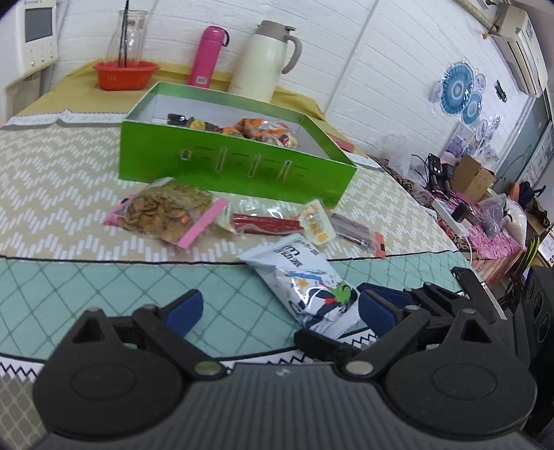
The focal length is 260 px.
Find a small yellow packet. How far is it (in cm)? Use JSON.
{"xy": [317, 223], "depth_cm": 27.9}
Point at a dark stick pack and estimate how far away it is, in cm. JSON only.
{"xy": [357, 234], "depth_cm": 31.1}
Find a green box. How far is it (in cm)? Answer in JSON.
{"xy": [229, 163], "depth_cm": 26.1}
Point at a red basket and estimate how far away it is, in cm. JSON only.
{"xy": [126, 74], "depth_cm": 42.3}
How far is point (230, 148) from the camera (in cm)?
24.9
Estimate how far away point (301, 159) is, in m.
0.280
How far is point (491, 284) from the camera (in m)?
1.251
